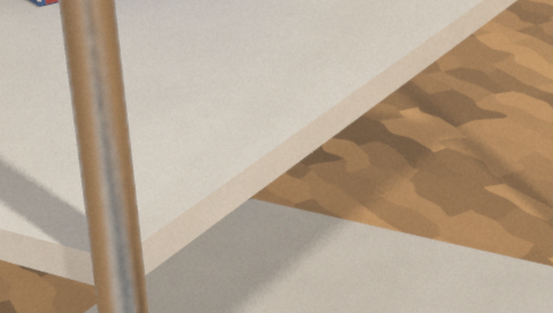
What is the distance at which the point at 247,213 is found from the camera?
38.12 inches

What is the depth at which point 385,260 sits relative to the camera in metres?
0.900

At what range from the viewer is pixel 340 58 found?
524 mm

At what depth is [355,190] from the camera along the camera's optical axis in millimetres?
1012

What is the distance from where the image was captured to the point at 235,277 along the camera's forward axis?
2.927ft

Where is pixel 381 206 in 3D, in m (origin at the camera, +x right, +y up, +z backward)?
(0.069, -0.033, -0.988)

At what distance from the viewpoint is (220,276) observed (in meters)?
0.895

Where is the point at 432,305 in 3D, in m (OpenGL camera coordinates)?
(0.089, -0.084, -0.849)

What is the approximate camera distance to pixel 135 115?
1.600ft

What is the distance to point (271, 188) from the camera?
1.023 m

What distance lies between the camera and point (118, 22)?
1.875ft
